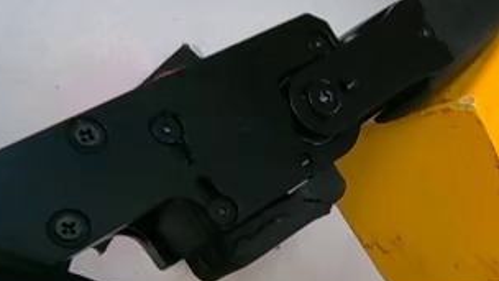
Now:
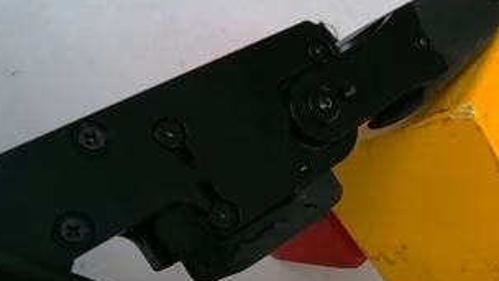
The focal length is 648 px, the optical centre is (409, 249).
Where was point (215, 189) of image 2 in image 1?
on the gripper
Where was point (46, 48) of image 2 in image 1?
out of view
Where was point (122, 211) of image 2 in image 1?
on the gripper
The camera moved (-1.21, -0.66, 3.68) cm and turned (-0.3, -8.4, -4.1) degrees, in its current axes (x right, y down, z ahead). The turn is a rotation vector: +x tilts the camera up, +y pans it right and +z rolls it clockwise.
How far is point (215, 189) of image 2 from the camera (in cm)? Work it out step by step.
Same point in image 1: it moves with the camera, so can't triangulate
Estimated depth ≈ 8.1 cm
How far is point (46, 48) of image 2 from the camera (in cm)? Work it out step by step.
Same point in image 1: out of view, so can't triangulate
Estimated depth ≈ 16.9 cm
